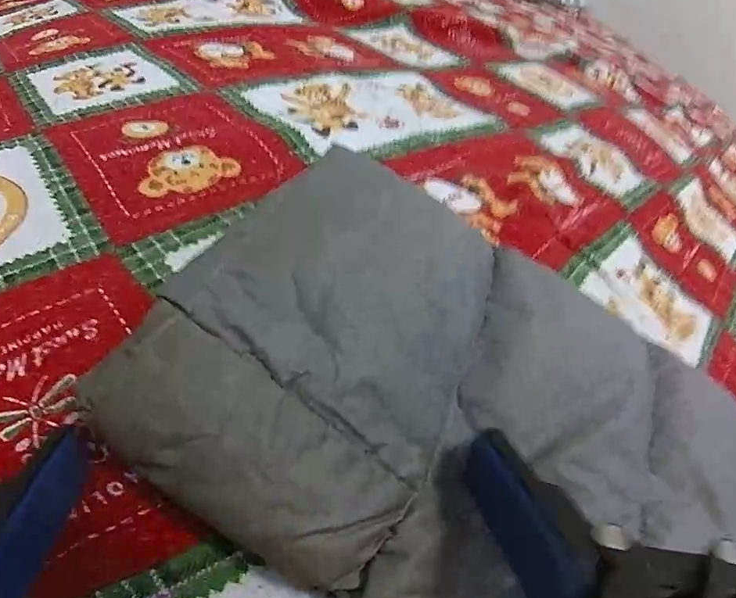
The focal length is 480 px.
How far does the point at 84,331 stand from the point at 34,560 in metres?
0.07

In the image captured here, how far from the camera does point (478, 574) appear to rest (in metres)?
0.09

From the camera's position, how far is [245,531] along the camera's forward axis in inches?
3.22

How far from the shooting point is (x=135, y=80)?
0.22 meters

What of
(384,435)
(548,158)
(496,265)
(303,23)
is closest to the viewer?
(384,435)

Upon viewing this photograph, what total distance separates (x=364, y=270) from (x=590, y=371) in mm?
72

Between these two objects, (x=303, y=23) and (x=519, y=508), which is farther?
(x=303, y=23)

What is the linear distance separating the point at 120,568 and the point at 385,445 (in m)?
0.06

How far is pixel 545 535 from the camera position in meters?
0.07

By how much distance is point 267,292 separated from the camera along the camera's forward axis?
0.347 feet

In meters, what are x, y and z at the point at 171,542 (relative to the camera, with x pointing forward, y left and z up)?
(0.086, 0.039, -0.052)

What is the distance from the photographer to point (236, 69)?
0.832 ft

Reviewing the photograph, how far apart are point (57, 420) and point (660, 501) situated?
0.529 ft

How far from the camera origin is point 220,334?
0.10 m

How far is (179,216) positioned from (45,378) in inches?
2.93

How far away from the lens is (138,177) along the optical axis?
16.3cm

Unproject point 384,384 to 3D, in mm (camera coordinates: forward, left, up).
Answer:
(102, -4, -18)

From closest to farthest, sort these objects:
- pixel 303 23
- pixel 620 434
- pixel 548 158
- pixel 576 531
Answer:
pixel 576 531
pixel 620 434
pixel 548 158
pixel 303 23

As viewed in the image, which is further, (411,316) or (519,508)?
(411,316)

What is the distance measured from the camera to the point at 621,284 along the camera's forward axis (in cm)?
21.1

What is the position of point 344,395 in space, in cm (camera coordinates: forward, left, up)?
(9.8, 0.5, -2.0)

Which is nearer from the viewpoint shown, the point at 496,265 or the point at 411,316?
the point at 411,316

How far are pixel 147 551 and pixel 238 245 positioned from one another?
74 mm
